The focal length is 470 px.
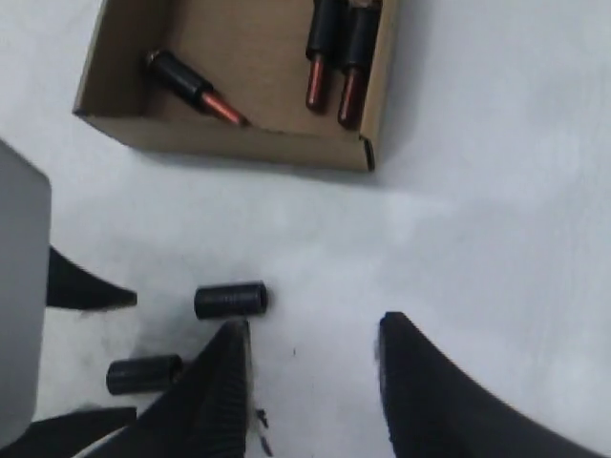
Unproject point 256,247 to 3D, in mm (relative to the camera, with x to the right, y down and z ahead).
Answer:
(-30, 20, 265)

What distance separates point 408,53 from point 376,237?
11.2 cm

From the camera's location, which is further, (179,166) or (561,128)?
(179,166)

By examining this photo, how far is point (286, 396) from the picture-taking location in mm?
242

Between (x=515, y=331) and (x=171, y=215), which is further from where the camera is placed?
(x=171, y=215)

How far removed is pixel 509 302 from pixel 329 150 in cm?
11.8

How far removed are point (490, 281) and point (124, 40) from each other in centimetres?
24.4

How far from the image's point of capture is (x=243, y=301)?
24.8 centimetres

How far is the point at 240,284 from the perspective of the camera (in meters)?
0.255

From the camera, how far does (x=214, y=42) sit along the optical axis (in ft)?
1.006

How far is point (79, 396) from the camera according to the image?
0.262 meters

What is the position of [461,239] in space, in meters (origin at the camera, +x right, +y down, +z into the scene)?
(0.079, 0.014, 0.245)

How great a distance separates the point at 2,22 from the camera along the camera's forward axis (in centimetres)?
34.4

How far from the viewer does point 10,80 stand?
0.328 metres

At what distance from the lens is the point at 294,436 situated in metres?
0.236

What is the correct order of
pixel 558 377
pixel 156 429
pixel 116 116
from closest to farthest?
pixel 156 429 < pixel 558 377 < pixel 116 116

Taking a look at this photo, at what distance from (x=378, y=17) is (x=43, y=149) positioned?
0.228 m

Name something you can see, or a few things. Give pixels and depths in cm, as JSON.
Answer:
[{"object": "cardboard box", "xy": [219, 148], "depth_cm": 27.1}]
